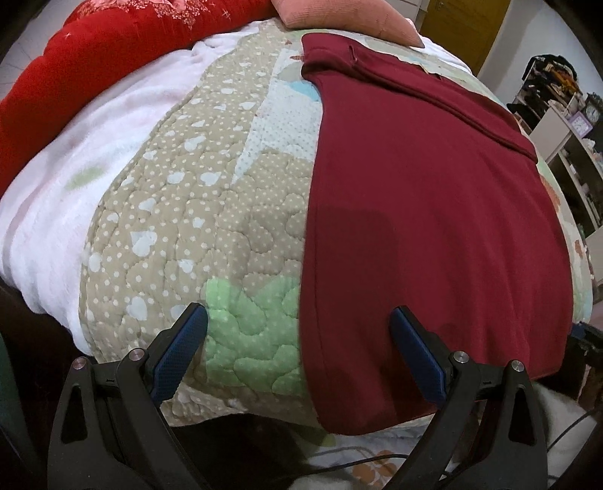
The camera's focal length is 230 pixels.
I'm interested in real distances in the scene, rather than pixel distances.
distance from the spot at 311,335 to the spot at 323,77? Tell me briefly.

Just about 27.1 cm.

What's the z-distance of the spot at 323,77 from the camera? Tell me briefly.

Depth: 22.1 cm.

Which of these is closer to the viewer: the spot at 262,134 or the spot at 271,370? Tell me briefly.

Closer: the spot at 271,370

